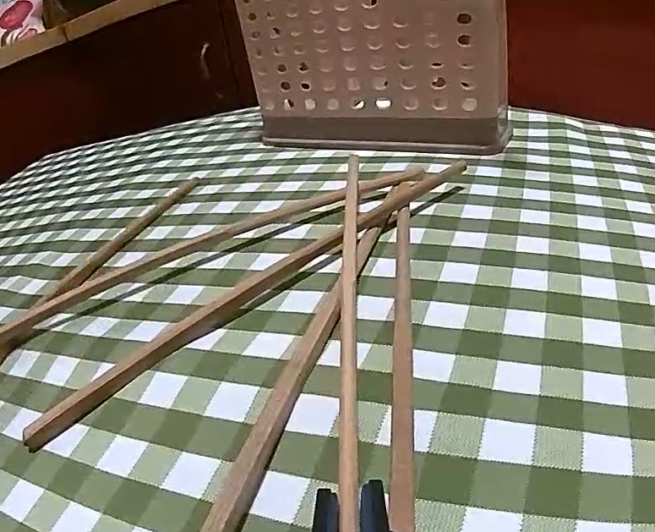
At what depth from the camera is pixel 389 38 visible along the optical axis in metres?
0.305

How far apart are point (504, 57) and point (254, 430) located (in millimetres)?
282

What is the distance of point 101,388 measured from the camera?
172 mm

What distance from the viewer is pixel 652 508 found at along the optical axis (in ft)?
0.334

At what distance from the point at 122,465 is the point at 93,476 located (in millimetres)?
11

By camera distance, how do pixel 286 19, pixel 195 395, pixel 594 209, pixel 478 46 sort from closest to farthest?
pixel 195 395 → pixel 594 209 → pixel 478 46 → pixel 286 19

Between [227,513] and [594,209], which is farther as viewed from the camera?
[594,209]

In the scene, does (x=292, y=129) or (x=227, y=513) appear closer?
(x=227, y=513)

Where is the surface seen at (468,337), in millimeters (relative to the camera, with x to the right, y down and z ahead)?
(48, 23, 172)

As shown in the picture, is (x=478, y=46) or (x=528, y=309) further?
(x=478, y=46)

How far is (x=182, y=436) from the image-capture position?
0.499ft

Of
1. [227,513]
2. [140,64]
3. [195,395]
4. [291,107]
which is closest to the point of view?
[227,513]

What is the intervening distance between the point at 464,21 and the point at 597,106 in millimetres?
409

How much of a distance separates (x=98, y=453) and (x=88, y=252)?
0.566ft

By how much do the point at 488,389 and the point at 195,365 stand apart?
0.102m

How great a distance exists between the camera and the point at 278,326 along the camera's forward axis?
0.633 feet

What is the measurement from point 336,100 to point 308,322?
0.209 meters

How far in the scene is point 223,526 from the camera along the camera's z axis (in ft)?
0.379

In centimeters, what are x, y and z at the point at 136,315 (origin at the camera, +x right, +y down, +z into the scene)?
(-8.5, 2.0, 21.9)

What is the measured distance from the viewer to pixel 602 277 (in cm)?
19.1

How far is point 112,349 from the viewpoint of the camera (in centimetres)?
19.8

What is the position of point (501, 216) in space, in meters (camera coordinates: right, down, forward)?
(0.084, -0.027, 0.245)

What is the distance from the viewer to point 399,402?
15.0 cm
